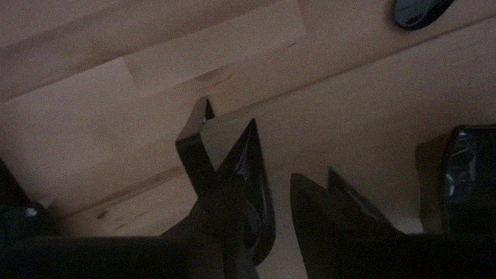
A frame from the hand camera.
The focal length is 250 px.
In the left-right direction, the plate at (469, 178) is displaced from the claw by 10.8 cm right.
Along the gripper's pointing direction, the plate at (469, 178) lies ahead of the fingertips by 2.1 cm.
